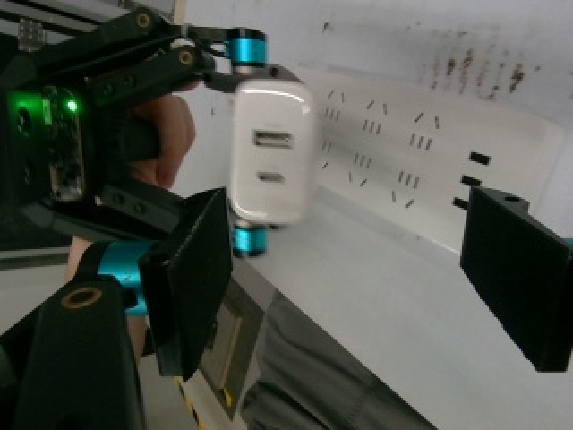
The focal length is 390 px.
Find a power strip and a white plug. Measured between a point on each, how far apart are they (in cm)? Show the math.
Power strip: at (419, 144), depth ~ 25.1 cm
White plug: at (276, 122), depth ~ 14.8 cm
Difference across the image ~ 8.5 cm
Depth difference = 25.1 - 14.8 = 10.3 cm
Straight-line distance = sqrt(difference across the image**2 + depth difference**2) = sqrt(8.5**2 + 10.3**2) = 13.4 cm
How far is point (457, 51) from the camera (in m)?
0.259
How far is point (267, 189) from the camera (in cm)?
15.6
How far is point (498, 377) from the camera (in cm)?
24.6
